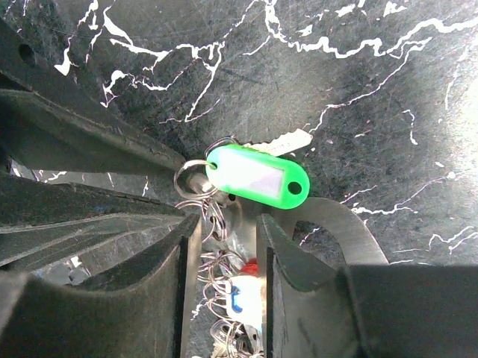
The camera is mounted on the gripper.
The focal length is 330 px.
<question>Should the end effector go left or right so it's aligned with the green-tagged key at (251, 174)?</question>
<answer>Right.</answer>
